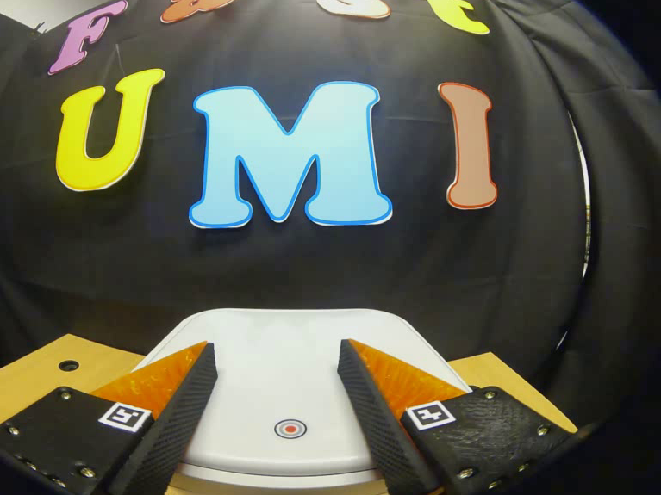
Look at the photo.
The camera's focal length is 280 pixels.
From the viewpoint of this photo, pixel (310, 205) is 42.9 centimetres away.
Seen from the camera, pixel (253, 238) lies at a depth of 44.2 centimetres.
Pixel (197, 77) appears at a camera distance of 38.2 centimetres.
